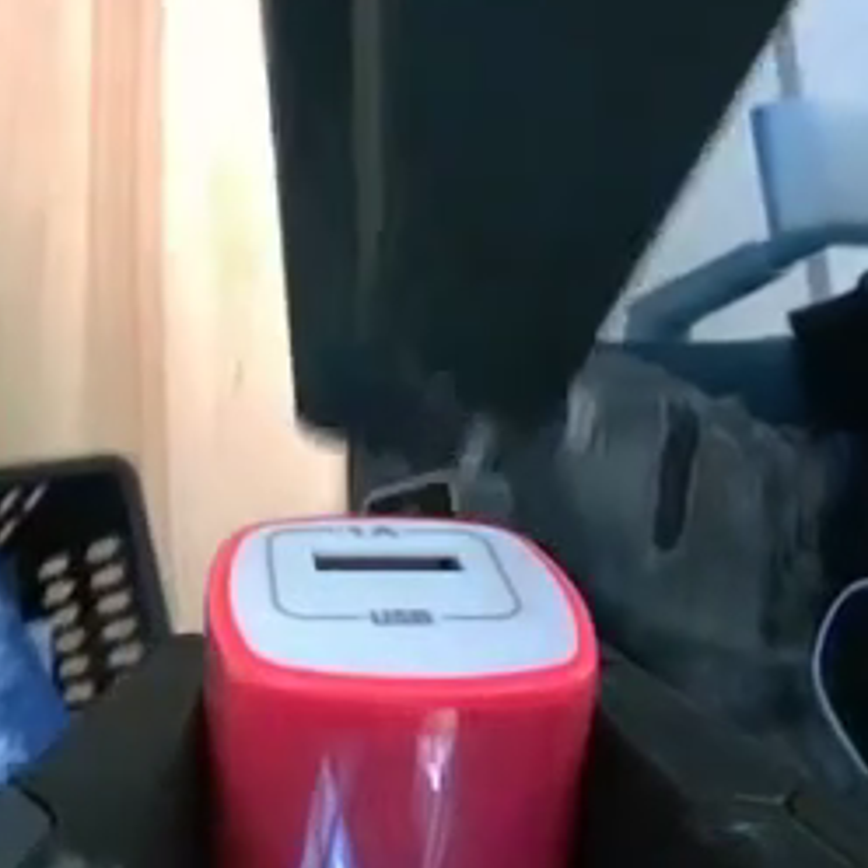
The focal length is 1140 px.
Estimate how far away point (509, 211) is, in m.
0.07
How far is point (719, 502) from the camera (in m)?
0.79
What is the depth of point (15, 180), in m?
0.35
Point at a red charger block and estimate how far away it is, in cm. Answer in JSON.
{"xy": [404, 656], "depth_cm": 7.9}
